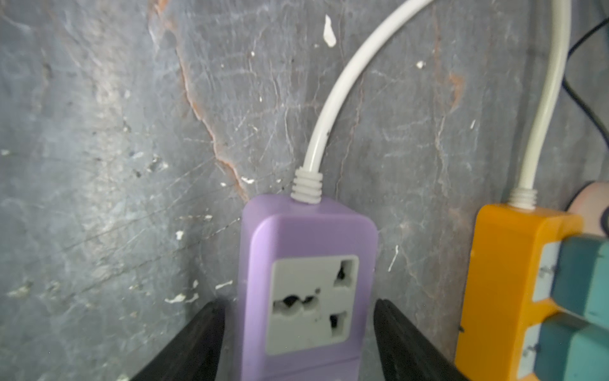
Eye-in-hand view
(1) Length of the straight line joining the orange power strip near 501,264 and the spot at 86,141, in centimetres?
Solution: I get 21.6 cm.
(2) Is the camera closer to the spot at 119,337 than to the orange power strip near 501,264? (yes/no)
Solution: yes
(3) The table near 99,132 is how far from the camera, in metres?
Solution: Close to 0.075 m.
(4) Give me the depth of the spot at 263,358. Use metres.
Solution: Around 0.073 m.
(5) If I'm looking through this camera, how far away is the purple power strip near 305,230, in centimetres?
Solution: Looks like 7.1 cm.
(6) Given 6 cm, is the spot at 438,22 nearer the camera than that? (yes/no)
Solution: no
